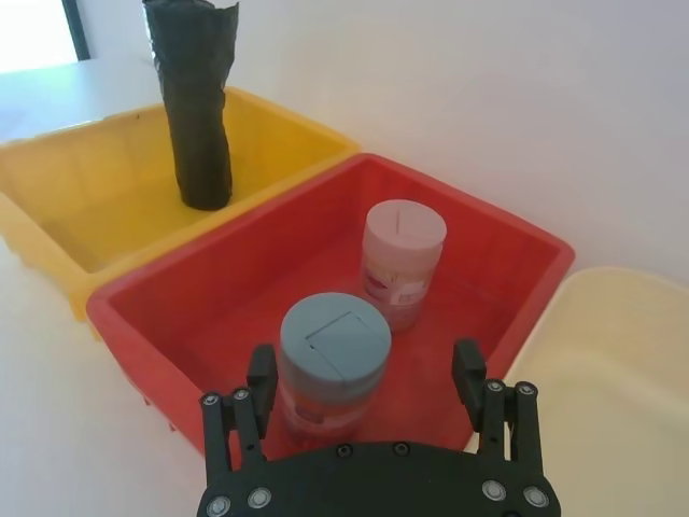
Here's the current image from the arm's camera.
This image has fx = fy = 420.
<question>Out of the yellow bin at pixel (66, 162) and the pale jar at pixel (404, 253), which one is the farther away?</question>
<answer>The yellow bin</answer>
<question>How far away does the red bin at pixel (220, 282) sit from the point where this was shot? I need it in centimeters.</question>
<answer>27.2 cm</answer>
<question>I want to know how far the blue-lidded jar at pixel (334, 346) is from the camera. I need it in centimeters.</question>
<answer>18.6 cm</answer>
